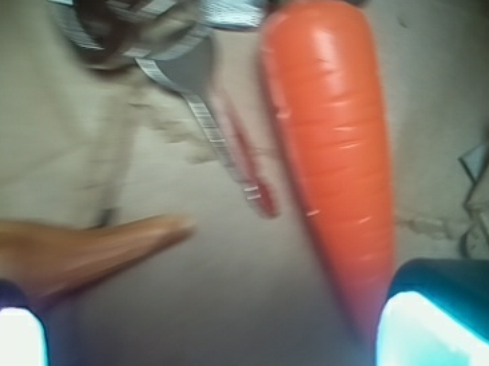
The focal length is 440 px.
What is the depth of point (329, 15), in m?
0.108
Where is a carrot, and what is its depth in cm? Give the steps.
Location: (318, 54)
Endpoints: (277, 122), (381, 101)
Span in the image = √((381 - 277)² + (122 - 101)²) = 106 px
Physical span ≈ 2.7 cm
Depth = focal length · physical span / span in the image = 440 · 2.7 / 106 = 11.2 cm
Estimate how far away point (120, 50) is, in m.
0.125
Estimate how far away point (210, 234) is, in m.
0.128
